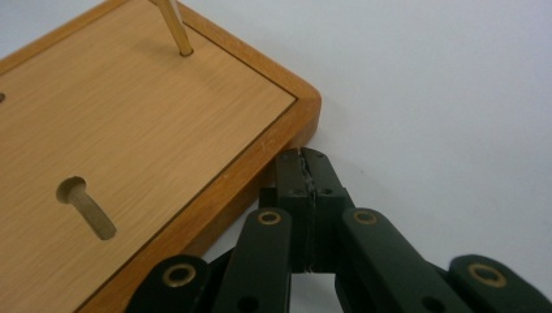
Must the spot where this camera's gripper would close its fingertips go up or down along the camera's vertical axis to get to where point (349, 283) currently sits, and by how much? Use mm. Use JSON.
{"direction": "down", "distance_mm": 24}

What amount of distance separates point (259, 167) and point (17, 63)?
12.2 centimetres

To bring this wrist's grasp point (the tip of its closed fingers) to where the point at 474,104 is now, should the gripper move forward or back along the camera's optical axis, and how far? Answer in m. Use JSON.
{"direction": "forward", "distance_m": 0.020}

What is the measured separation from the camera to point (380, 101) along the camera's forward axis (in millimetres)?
134

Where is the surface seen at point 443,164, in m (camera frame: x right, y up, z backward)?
(0.071, -0.004, -0.119)

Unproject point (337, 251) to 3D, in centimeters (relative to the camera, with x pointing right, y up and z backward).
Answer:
(1.6, -2.5, -7.4)

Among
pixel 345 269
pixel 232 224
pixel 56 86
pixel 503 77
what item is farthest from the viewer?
pixel 503 77

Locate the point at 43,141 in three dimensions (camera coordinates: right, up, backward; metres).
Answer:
(-0.075, 0.005, -0.091)

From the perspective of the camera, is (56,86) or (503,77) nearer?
(56,86)

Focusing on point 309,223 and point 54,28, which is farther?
point 54,28

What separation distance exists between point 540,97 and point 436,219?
0.284 feet

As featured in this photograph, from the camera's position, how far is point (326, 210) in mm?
73

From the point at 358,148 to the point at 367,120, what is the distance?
0.015 meters

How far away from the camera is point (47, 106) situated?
97mm

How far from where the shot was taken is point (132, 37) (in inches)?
5.11

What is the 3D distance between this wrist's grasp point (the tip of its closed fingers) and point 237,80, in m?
0.046

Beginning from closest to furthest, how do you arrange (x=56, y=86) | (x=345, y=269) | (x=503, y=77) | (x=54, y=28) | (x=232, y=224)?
(x=345, y=269), (x=232, y=224), (x=56, y=86), (x=503, y=77), (x=54, y=28)

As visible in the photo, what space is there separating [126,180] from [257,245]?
59 millimetres

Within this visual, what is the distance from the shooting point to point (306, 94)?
0.100 meters

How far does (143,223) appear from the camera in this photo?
3.39 inches

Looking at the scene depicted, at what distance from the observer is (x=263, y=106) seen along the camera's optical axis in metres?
0.103

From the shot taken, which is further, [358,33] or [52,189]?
[358,33]

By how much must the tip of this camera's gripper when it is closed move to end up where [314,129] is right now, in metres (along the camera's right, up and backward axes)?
(0.008, 0.018, -0.008)

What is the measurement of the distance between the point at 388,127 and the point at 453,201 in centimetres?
4.0

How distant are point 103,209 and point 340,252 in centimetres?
7.9

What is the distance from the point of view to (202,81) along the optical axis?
0.391ft

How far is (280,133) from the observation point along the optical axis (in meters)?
0.093
